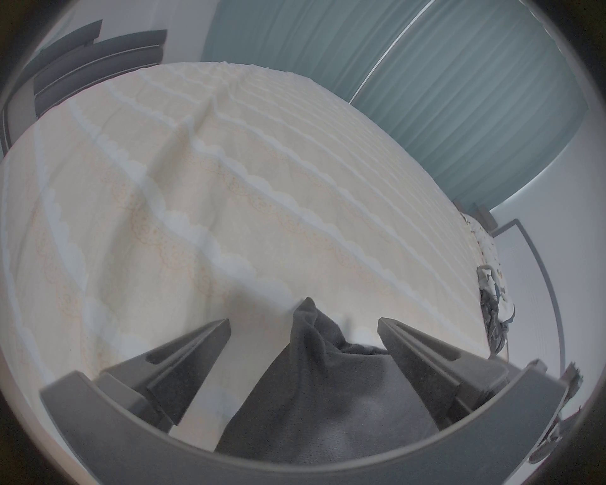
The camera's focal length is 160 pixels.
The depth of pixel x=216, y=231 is 104 mm.
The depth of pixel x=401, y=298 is 165 mm.
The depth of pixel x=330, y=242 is 151 mm.
